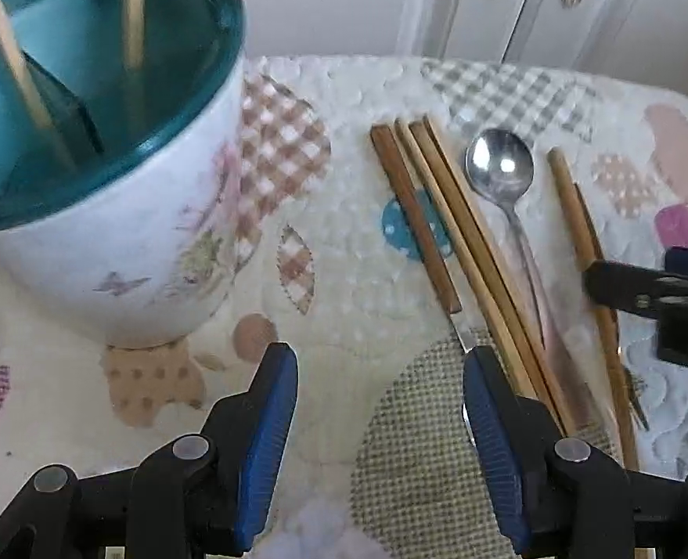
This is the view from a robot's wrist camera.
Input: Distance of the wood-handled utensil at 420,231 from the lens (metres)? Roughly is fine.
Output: About 0.23 metres
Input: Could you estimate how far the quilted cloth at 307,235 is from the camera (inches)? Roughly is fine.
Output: About 9 inches
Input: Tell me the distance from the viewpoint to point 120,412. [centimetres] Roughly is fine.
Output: About 18 centimetres
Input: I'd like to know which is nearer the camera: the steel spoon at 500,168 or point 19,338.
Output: Point 19,338
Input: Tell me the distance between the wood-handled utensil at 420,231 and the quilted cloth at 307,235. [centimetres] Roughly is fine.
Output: About 5 centimetres
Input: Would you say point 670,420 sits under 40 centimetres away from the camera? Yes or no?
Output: Yes
